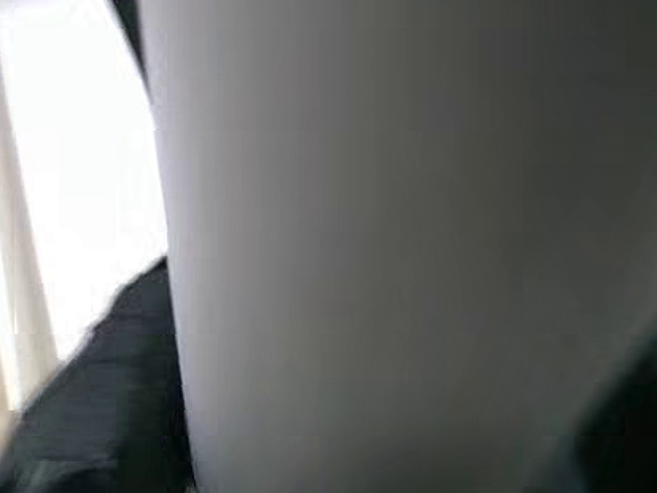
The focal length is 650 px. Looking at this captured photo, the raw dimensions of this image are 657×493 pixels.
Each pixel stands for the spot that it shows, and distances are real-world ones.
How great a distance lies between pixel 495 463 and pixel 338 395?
0.019 meters

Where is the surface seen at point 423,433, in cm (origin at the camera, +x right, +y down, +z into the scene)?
(0.8, 1.6, 5.6)

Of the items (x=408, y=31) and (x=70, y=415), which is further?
(x=70, y=415)

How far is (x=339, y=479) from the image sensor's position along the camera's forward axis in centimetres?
5.9

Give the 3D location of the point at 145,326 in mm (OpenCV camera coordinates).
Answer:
(-20, 8, 68)

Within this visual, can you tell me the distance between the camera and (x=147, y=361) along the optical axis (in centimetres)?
6.5

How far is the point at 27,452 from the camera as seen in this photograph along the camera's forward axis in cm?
5.7

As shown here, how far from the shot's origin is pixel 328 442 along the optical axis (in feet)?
0.187

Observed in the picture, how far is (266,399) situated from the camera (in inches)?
2.22

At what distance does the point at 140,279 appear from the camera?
7.7 centimetres

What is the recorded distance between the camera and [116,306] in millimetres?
72

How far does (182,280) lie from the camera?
5.6 cm

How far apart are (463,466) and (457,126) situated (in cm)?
3.4

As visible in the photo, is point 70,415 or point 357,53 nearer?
point 357,53

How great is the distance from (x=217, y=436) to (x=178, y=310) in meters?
0.013

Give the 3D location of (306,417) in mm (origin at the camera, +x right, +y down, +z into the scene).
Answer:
(-2, 15, 56)

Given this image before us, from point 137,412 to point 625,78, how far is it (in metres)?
0.050

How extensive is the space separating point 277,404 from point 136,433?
0.015 m

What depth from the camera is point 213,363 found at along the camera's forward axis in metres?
0.058
